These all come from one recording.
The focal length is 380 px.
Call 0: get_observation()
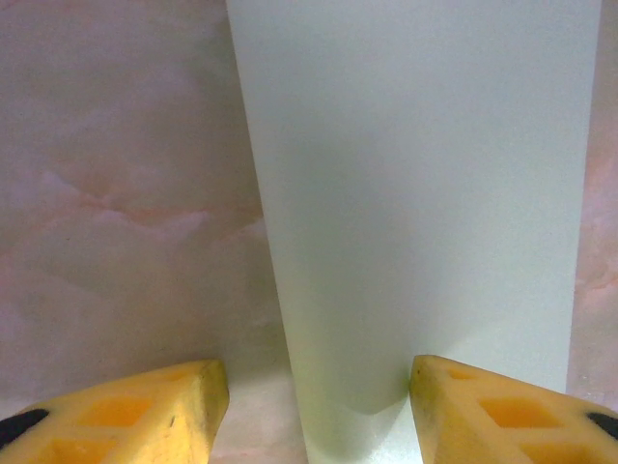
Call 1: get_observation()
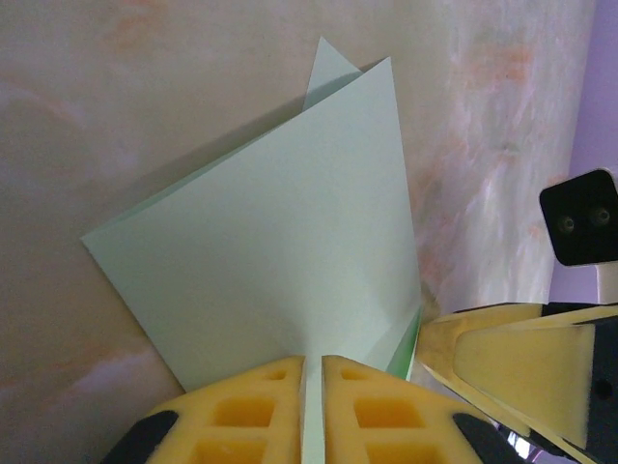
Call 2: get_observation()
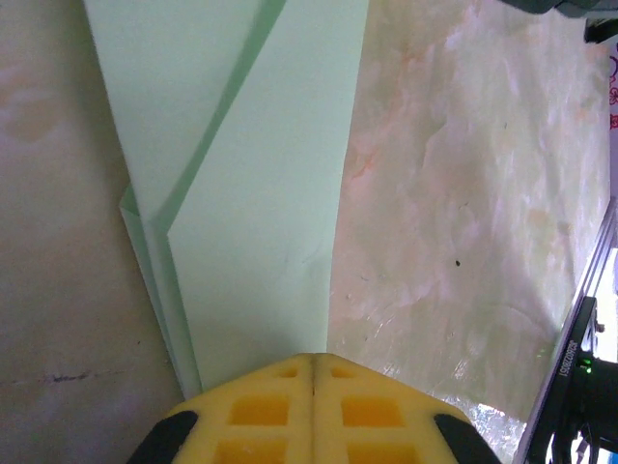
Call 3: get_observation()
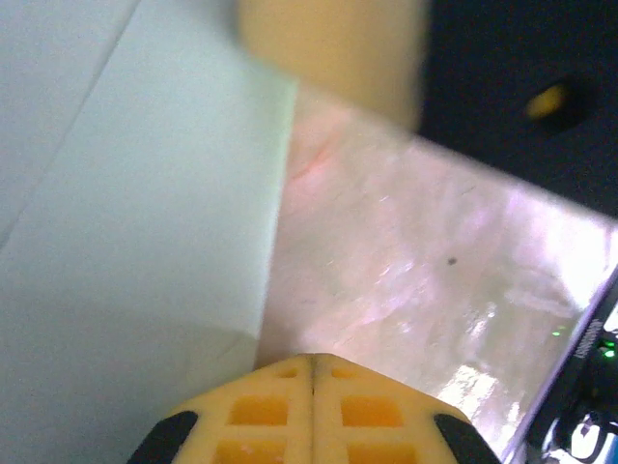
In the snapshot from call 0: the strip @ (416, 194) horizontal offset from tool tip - right: 25mm
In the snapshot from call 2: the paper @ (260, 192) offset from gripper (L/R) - left: 12mm
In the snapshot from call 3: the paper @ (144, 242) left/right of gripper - left
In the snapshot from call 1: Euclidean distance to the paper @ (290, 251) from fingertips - 26mm
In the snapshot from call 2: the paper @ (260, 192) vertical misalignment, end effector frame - up: 39mm
